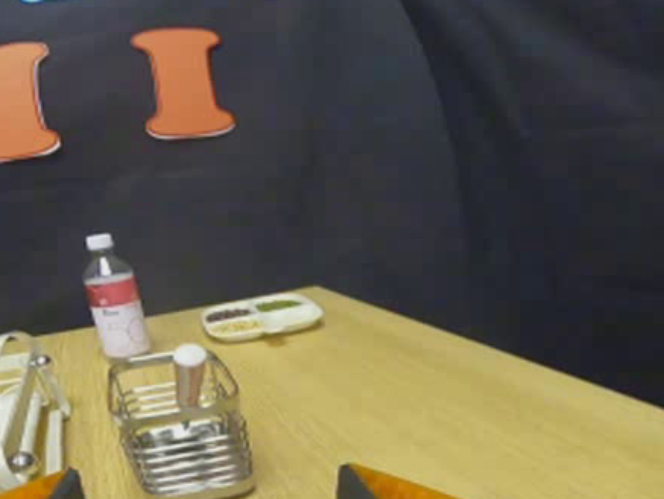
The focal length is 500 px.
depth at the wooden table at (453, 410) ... 0.41 metres
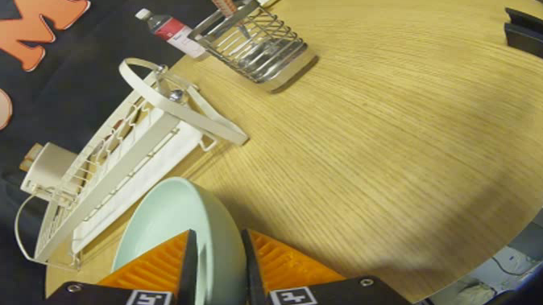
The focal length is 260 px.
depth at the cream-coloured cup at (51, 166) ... 0.50 metres
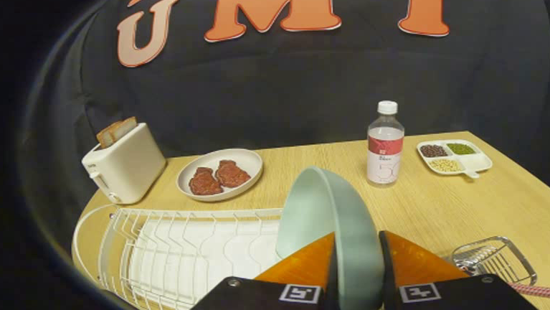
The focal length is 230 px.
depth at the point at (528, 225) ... 0.19 metres
